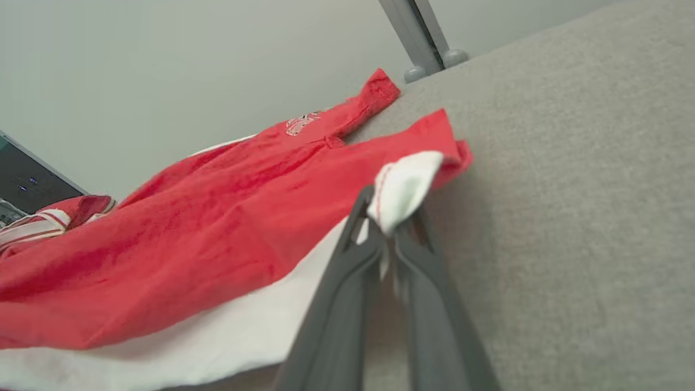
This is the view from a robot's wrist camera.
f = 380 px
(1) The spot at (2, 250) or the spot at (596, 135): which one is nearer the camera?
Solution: Looks like the spot at (596, 135).
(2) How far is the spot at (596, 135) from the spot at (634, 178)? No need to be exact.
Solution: About 32 mm apart.
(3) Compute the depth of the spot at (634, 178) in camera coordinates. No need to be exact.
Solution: Somewhere near 136 mm.
